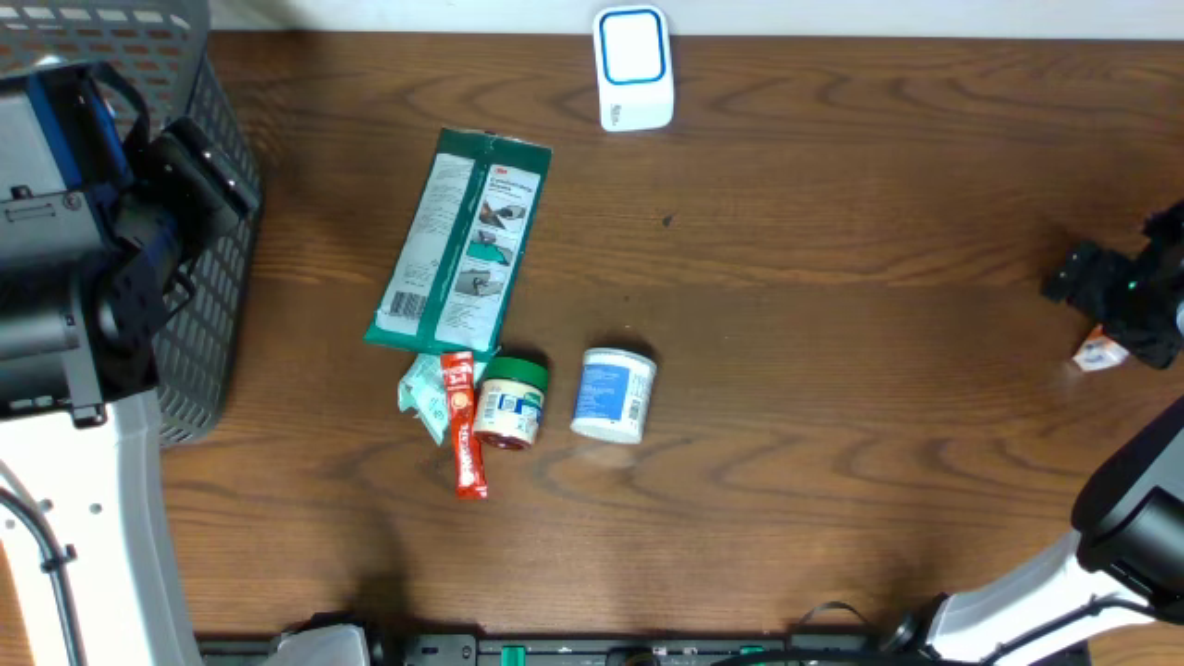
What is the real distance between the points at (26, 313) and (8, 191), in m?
0.068
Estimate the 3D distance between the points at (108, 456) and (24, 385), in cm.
4.2
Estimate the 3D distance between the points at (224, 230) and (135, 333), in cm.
16.2
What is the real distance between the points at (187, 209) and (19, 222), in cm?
13.5
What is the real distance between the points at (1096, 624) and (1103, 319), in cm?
35.6
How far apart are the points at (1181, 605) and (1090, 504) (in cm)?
7.3
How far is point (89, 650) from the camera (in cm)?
35.2
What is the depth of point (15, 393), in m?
0.341
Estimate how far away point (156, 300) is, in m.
0.398
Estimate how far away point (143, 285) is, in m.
0.387
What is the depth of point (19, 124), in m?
0.360
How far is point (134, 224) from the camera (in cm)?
43.4
